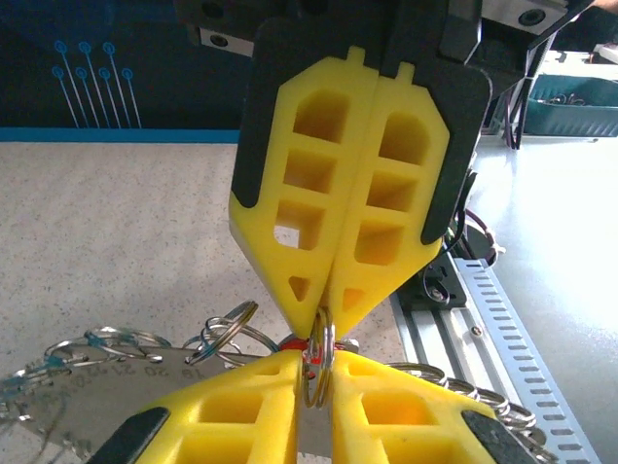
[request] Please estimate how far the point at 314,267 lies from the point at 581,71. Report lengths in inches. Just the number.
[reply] 40.9
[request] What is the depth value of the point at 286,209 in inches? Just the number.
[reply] 3.4
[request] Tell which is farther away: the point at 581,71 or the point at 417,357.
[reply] point at 581,71
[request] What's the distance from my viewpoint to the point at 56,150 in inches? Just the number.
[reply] 23.5
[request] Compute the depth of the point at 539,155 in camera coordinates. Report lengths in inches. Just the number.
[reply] 25.6
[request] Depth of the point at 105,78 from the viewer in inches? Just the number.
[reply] 24.4
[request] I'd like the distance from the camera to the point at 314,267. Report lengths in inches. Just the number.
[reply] 3.3
